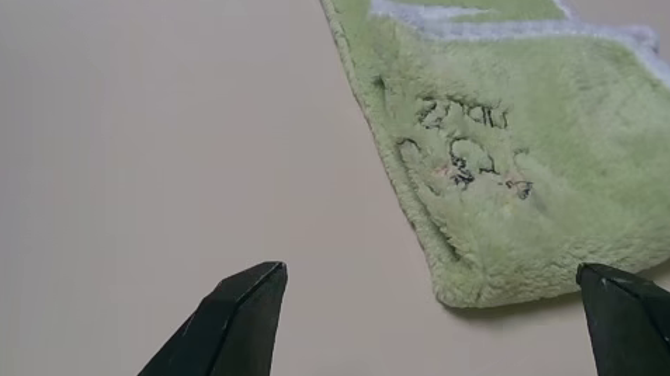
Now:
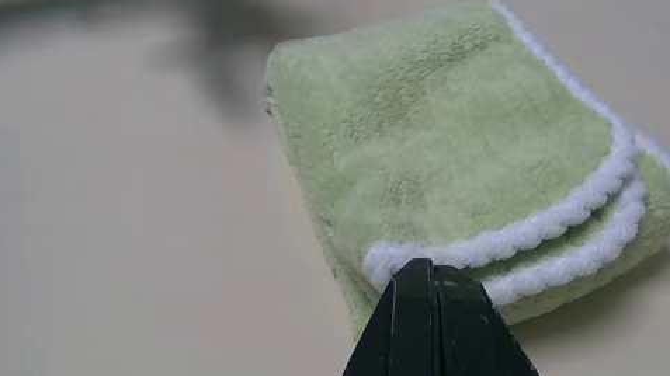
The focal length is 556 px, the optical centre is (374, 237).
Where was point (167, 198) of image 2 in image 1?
[186, 110]
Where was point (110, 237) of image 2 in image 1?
[127, 150]
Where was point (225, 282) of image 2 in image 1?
[248, 206]
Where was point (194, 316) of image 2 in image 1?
[217, 239]
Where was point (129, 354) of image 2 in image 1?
[152, 275]
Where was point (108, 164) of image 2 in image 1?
[122, 68]
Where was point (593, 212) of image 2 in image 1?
moved
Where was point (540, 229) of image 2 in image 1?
moved
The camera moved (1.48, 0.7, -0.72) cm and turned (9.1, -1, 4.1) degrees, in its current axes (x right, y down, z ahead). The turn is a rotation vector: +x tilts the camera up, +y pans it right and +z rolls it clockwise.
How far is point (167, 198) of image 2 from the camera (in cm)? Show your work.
In image 1: (186, 110)
Lens distortion: small
Corrected for the turn = (186, 110) rotated by (-9.1, 1, -4.1) degrees = (195, 214)
Disparity in x = 195 − 167 = 28 px
Pixels from centre = 195 − 374 = -179 px
Depth = (focal length × move right − pixels from centre × move ahead) / disparity = (556 × 1.48 − (-179) × (-0.72)) / 28 = (822.88 − 128.88) / 28 = 694 / 28 = 24.8 cm
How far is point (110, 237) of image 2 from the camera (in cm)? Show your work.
In image 1: (127, 150)
Lens distortion: small
Corrected for the turn = (127, 150) rotated by (-9.1, 1, -4.1) degrees = (138, 256)
Disparity in x = 138 − 110 = 28 px
Pixels from centre = 138 − 374 = -236 px
Depth = (focal length × move right − pixels from centre × move ahead) / disparity = (556 × 1.48 − (-236) × (-0.72)) / 28 = (822.88 − 169.92) / 28 = 652.96 / 28 = 23.3 cm
